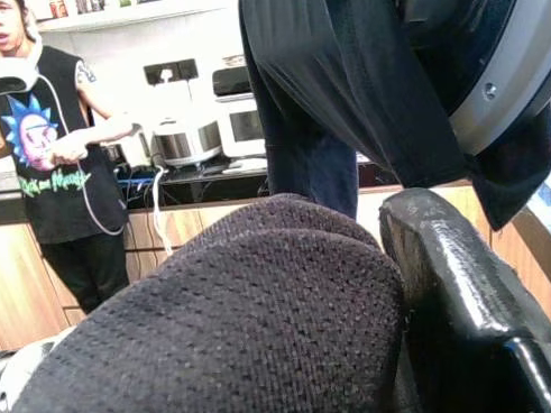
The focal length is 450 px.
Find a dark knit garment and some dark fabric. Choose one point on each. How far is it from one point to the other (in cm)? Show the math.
Dark knit garment: at (250, 354), depth ≈ 5.7 cm
Dark fabric: at (28, 120), depth ≈ 127.2 cm
Difference across the image ≈ 90.3 cm
Depth difference = 127.2 - 5.7 = 121.5 cm
Straight-line distance = √(difference across the image² + depth difference²) = √(90.3² + 121.5²) = 151.4 cm
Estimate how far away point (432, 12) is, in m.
0.28
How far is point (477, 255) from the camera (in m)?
0.07
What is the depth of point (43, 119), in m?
1.28
